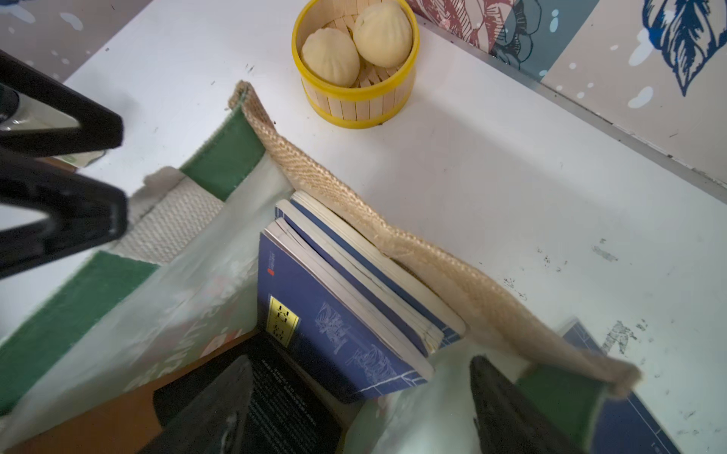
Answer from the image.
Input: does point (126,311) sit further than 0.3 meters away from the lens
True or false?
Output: False
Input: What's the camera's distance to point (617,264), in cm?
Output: Approximately 30.7 centimeters
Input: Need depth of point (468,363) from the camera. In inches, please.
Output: Approximately 5.4 inches
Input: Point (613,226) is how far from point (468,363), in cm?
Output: Approximately 32.2 centimeters
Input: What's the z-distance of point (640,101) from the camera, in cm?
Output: Approximately 33.5 centimeters
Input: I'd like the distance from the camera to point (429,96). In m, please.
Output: Approximately 0.370 meters
